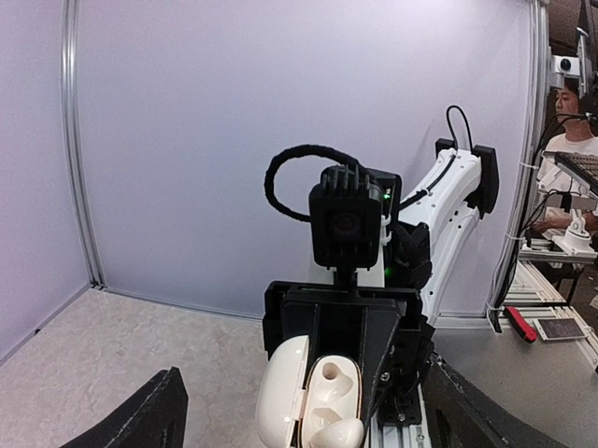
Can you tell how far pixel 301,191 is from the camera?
64.3 centimeters
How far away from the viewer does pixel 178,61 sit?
58.2 centimeters
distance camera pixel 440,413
8.0 centimeters
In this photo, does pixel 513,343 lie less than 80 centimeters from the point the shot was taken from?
yes
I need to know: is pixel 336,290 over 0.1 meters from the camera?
yes
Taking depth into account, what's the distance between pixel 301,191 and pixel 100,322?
52.7 centimeters
